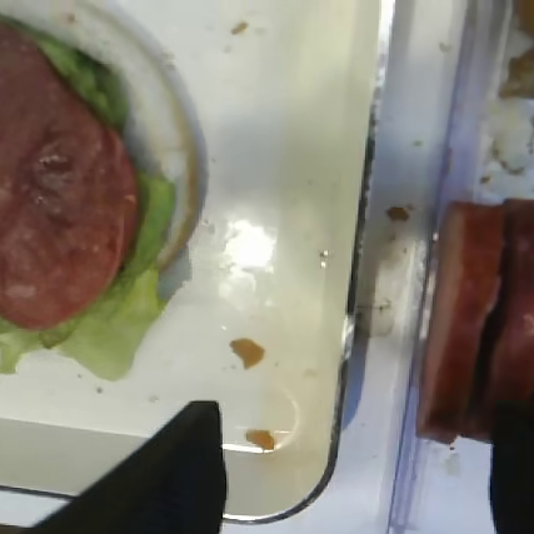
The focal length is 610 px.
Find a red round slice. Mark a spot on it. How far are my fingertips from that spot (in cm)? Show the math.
Where the fingertips would meet: pixel (357, 450), depth ≈ 11.9 cm
Red round slice: pixel (45, 178), depth ≈ 16.0 cm
Forward = object depth - fingertip depth = 16.0 - 11.9 = 4.1 cm
Right of the fingertips ≈ -8.1 cm
Down from the fingertips ≈ -6.0 cm
Straight-line distance = sqrt(forward^2 + right^2 + down^2) = sqrt(4.1^2 + (-8.1)^2 + (-6.0)^2) = 10.9 cm
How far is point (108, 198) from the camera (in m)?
0.16
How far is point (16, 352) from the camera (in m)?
0.20
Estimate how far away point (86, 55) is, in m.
0.16
